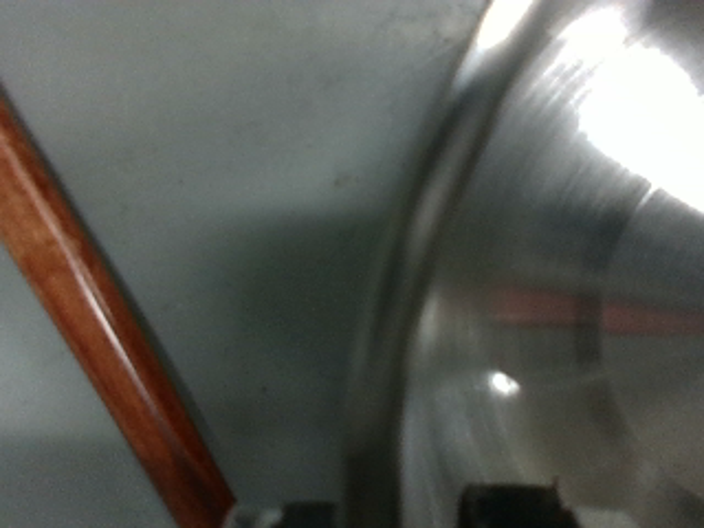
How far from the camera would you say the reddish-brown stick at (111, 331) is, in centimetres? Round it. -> 10 cm
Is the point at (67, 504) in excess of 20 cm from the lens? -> No
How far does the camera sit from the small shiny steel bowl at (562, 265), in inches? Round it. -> 4 in
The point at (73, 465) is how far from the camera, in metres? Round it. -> 0.11 m
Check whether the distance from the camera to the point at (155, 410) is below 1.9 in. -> No
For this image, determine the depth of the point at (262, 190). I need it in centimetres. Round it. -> 10 cm
